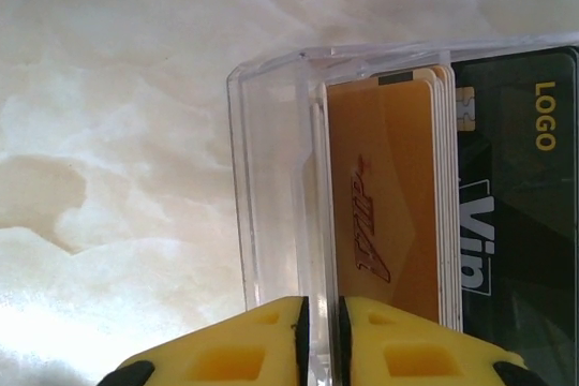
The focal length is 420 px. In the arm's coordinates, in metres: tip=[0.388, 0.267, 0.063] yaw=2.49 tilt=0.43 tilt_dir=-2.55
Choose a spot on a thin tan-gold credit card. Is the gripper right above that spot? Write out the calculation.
Thin tan-gold credit card: at (381, 116)
Going straight down, the gripper lands at: (302, 253)
Offset right in the image ≈ 0.015 m
Offset up in the image ≈ 0.045 m
Image right, in the arm's axes = (cos(yaw), sin(yaw)) = (cos(2.49), sin(2.49)) = (-0.795, 0.606)
Image up, in the arm's axes = (-sin(yaw), cos(yaw)) = (-0.606, -0.795)
Move = offset right × image right + offset up × image up = 0.015 × (-0.795, 0.606) + 0.045 × (-0.606, -0.795) = (-0.039, -0.027) m
Target = tip + move = (0.388, 0.267) + (-0.039, -0.027) = (0.349, 0.240) m
Length of the move = √((-0.039)² + (-0.027)²) = 0.047 m
Lined up (within 0.02 m)? 0.047 ≥ 0.02, so no
